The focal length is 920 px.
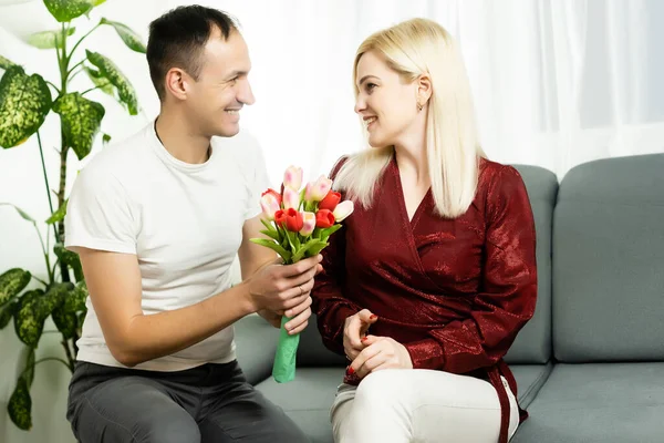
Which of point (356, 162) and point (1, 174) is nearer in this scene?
point (356, 162)

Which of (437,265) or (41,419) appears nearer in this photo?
(437,265)

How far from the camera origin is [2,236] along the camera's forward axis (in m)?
3.17

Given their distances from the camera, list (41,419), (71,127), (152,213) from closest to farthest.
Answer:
(152,213), (71,127), (41,419)

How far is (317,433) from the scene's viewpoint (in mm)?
2260

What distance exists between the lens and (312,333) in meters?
2.88

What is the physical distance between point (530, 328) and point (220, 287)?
102 centimetres

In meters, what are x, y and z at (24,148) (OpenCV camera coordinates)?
(-1.08, -0.26, 3.23)

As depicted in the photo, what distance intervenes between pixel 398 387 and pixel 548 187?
1209 millimetres

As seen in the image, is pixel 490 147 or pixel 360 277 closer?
pixel 360 277

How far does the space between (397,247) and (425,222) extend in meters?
0.09

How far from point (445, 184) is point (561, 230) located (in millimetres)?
782

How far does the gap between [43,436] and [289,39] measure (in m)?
1.74

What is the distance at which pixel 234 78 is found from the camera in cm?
211

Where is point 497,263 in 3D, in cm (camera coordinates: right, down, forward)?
(38, 9, 208)

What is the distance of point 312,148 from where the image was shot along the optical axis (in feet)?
11.1

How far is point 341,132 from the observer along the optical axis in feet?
11.0

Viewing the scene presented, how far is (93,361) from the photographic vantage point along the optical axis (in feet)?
6.69

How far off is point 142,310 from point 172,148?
379mm

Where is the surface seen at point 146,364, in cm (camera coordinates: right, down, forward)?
(-41, 32, 205)

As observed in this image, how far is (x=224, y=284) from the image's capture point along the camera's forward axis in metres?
2.21

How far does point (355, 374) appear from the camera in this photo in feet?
6.95

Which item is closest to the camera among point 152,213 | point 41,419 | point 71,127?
point 152,213
